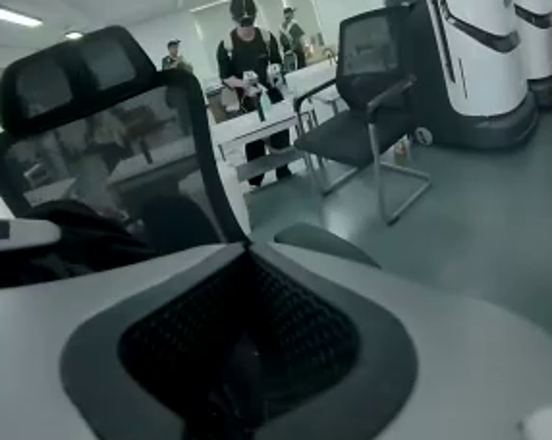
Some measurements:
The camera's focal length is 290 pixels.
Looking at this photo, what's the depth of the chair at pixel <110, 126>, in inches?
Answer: 22.2 inches or so.
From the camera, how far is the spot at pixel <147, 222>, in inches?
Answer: About 25.4 inches.
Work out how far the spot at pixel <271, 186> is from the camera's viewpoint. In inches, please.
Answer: Around 84.2 inches.
